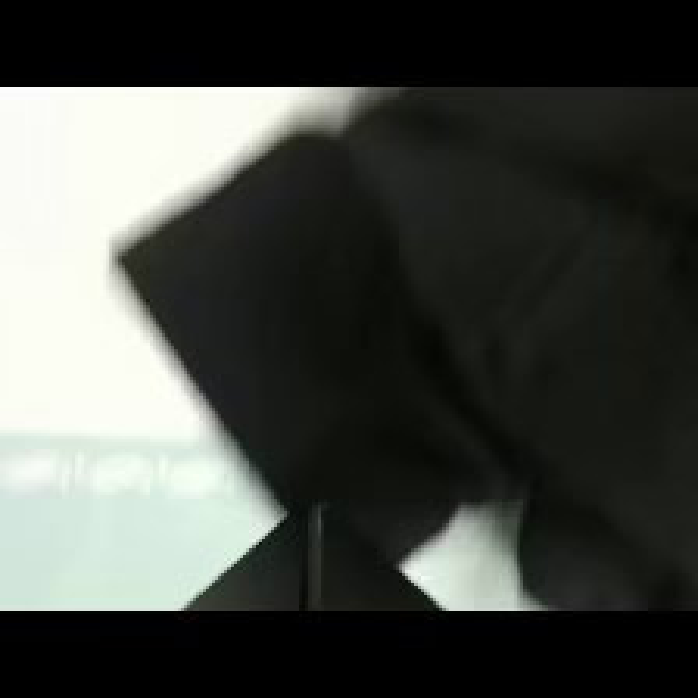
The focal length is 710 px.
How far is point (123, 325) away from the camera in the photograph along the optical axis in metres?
0.307

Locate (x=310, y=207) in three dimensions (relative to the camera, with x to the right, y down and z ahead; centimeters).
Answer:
(0.2, -5.9, 23.2)

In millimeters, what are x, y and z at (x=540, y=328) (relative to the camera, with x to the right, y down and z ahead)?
(80, -20, 241)

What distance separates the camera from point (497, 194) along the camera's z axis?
0.234 m

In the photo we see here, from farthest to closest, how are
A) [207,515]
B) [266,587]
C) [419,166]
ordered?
[207,515] → [419,166] → [266,587]

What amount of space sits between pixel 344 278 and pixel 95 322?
126mm

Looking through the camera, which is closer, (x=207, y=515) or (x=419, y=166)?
(x=419, y=166)

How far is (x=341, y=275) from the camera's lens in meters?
0.235

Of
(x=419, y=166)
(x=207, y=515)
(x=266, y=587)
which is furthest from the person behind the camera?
(x=207, y=515)

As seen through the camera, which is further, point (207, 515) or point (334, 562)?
point (207, 515)

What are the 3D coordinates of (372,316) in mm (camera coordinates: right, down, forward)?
(23, -24, 240)

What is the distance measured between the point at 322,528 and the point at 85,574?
18.9 centimetres

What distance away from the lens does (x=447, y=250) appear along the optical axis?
23.6cm

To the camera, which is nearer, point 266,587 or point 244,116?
point 266,587

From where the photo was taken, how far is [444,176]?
0.232m

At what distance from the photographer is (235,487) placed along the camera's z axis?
0.325 metres

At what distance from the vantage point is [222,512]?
1.071 feet

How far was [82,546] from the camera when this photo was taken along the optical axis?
0.323m

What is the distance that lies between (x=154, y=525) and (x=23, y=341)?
99 mm

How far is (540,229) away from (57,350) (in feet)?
0.659

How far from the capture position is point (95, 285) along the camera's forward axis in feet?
0.992

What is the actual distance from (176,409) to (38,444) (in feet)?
0.201

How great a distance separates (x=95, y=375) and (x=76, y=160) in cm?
9.0
